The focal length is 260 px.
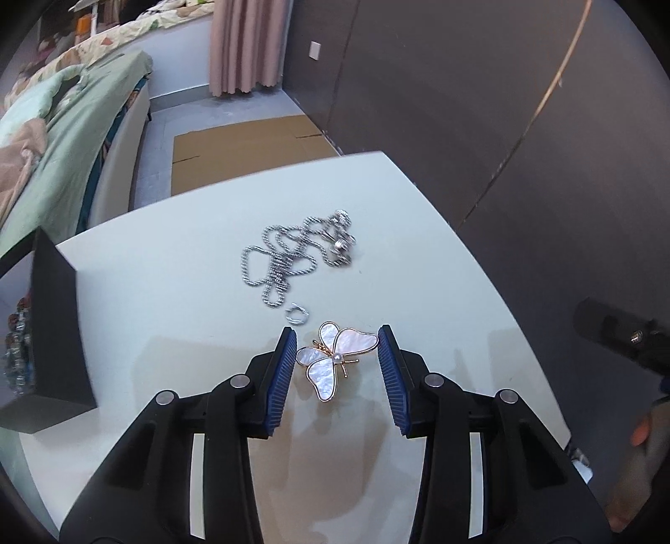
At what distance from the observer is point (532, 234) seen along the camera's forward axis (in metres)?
0.42

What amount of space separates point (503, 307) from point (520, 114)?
44.6cm

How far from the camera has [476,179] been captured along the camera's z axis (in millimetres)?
514

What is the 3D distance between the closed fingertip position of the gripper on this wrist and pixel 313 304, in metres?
0.04

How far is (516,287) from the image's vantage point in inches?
19.23

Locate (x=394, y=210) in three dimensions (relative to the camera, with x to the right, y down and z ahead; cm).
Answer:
(5.3, -5.1, 22.0)

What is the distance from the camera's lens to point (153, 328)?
0.13 m

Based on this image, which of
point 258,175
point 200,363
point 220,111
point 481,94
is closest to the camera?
point 200,363

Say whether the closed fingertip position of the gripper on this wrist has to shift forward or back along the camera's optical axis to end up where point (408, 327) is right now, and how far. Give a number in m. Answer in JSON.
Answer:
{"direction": "forward", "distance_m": 0.035}

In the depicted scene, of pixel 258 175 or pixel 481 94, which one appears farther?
pixel 481 94

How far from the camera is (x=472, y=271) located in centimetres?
19.9

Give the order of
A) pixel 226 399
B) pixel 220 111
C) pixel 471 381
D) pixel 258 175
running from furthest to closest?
pixel 220 111, pixel 258 175, pixel 471 381, pixel 226 399

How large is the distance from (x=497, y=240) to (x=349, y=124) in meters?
0.70

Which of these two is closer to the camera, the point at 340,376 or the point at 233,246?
the point at 340,376

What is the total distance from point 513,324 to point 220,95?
161.3cm

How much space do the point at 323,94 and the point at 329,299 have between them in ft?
3.72

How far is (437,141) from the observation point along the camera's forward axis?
1.889 ft

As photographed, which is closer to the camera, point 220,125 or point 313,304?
point 313,304

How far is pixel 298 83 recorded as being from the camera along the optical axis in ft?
3.74

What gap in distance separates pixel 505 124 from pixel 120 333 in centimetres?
66.3

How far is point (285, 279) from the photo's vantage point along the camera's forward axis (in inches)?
6.68

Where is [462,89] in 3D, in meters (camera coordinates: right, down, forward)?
(0.299, -0.420, 0.440)

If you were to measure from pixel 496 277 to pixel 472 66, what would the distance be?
0.51m

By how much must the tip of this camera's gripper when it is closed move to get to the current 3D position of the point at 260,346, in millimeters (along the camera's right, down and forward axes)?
(-44, 11, 13)

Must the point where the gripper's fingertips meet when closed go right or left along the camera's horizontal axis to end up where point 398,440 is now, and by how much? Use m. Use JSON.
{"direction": "right", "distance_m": 0.038}

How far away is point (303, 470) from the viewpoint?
10.9 cm

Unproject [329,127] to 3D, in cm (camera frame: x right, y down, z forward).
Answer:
(-2.6, -62.1, 102.0)
